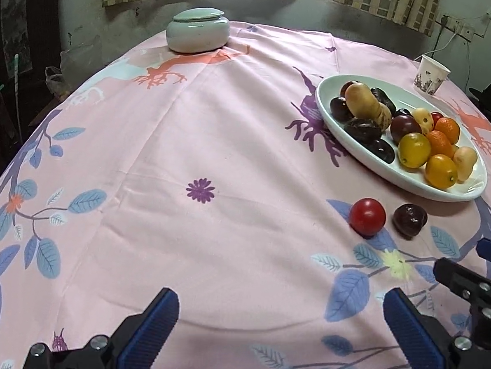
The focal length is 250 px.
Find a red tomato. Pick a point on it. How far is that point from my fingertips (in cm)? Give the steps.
Where the fingertips would meet: pixel (279, 283), depth: about 13.1 cm
Red tomato: pixel (365, 216), depth: about 18.9 cm
Ahead = object depth - fingertip depth = 18.9 - 13.1 = 5.8 cm
Right of the fingertips: about 6.7 cm
Down from the fingertips: about -3.5 cm
Total distance = sqrt(ahead^2 + right^2 + down^2) = sqrt(5.8^2 + 6.7^2 + (-3.5)^2) = 9.5 cm
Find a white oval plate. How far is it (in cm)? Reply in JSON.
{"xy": [414, 181], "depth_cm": 20.6}
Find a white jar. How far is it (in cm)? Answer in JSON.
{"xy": [203, 28], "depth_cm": 37.6}
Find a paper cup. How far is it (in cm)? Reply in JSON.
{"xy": [432, 73], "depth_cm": 39.9}
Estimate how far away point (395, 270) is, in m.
0.186
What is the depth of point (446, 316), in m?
0.165
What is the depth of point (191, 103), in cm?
28.7
